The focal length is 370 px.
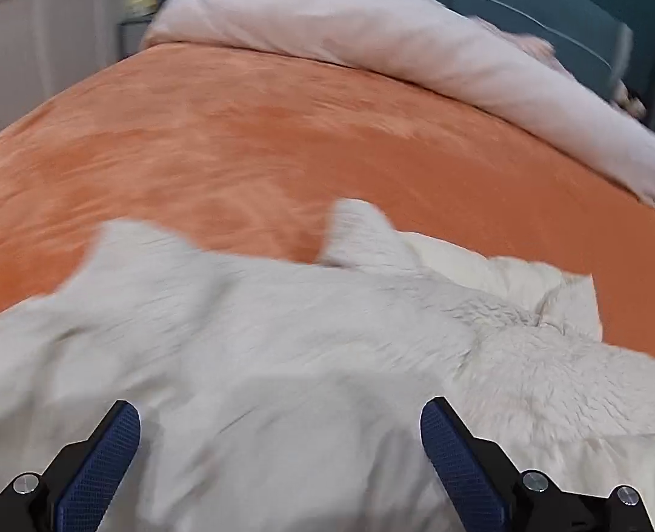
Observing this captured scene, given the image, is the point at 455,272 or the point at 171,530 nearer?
the point at 171,530

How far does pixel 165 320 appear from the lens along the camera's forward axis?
0.473 ft

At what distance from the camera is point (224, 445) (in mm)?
114

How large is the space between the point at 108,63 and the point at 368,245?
1.77 meters

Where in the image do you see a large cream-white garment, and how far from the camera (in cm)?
(278, 356), 14.4 cm

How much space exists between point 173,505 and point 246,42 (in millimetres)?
908

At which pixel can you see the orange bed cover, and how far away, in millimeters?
(217, 151), 381 millimeters

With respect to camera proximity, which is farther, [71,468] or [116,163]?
[116,163]

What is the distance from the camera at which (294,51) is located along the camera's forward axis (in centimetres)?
76.6

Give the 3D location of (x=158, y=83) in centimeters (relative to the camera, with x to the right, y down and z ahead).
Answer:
(-26.9, -31.2, 52.4)

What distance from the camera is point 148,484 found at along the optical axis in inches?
3.82

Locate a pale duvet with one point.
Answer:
(399,36)

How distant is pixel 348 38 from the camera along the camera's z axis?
2.370ft

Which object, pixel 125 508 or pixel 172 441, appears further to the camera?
pixel 172 441

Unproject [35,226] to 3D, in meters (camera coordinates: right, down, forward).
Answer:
(-0.247, -0.041, 0.247)

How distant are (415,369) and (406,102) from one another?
629mm

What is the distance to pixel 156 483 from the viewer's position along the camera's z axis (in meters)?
0.10

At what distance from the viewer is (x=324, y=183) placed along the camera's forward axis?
0.38 m

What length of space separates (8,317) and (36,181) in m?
0.25

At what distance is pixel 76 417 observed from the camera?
105mm
